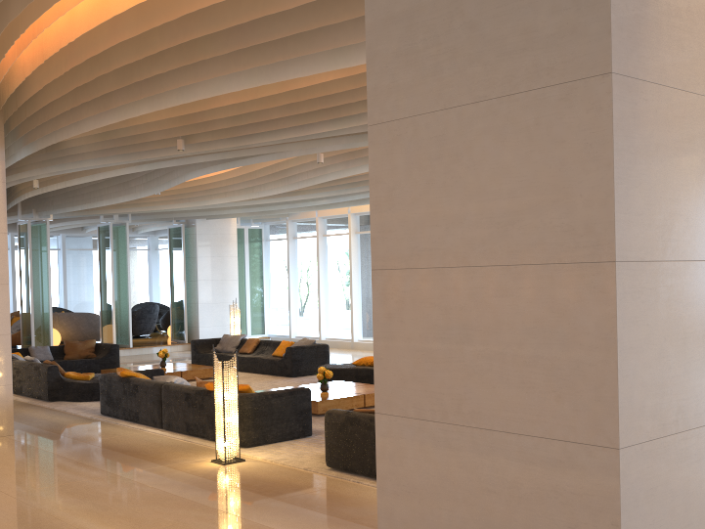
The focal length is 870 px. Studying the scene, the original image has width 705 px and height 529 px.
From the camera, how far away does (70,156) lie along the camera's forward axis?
12696mm

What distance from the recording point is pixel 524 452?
3.13 meters

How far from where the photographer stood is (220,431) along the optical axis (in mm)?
8843

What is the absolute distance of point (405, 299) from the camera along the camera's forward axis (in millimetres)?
3619

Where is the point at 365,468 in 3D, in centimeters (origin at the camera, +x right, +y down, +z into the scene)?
(12, 185, 782)

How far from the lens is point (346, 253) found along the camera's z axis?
74.9 ft

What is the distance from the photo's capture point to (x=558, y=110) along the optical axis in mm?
3001

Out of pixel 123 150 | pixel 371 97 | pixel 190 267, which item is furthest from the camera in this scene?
pixel 190 267

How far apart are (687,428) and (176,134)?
29.6 ft

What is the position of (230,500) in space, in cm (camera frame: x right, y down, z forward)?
(-103, 198, 733)

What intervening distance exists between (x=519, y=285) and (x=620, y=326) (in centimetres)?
44

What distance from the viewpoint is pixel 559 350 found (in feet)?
9.84

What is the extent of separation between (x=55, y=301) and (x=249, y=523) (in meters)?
24.0

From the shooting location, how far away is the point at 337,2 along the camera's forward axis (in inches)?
247

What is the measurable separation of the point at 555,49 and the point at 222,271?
70.2 ft

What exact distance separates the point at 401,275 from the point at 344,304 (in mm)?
19320

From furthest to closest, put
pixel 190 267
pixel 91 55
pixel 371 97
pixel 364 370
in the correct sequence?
pixel 190 267 → pixel 364 370 → pixel 91 55 → pixel 371 97

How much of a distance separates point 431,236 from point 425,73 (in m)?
0.65

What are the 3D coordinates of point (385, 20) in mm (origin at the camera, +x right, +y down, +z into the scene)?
(143, -1032, 3700)

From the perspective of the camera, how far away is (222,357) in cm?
1805

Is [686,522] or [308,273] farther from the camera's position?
[308,273]

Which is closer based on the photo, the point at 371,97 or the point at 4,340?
the point at 371,97

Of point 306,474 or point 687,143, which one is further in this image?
point 306,474
